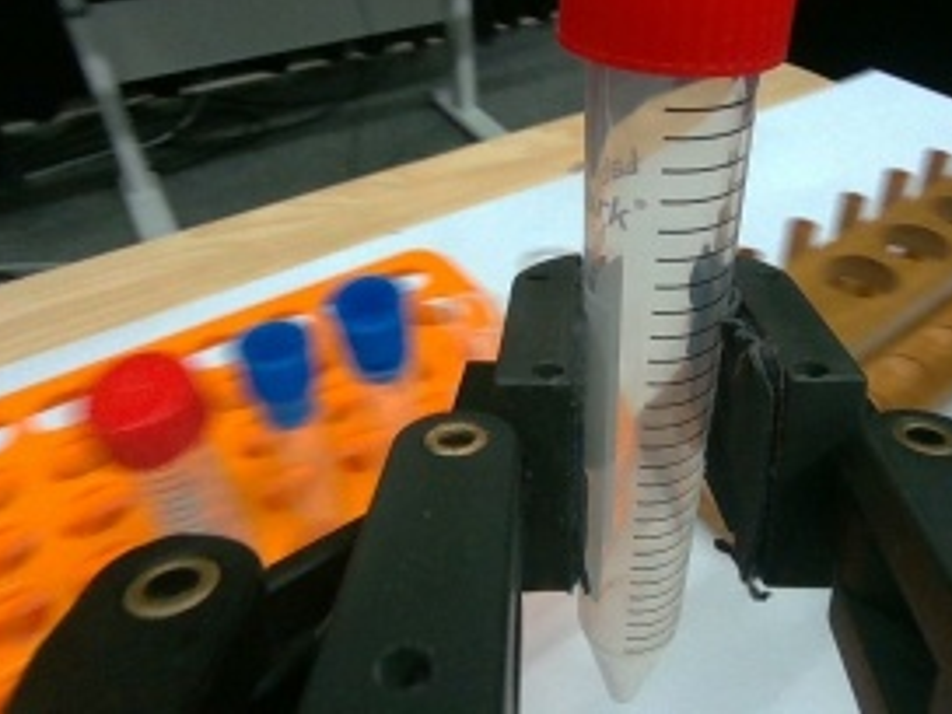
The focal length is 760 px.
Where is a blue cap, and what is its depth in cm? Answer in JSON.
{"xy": [278, 341], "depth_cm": 15.4}
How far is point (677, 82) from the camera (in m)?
0.069
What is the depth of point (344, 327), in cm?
14.9
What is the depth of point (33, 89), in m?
1.816
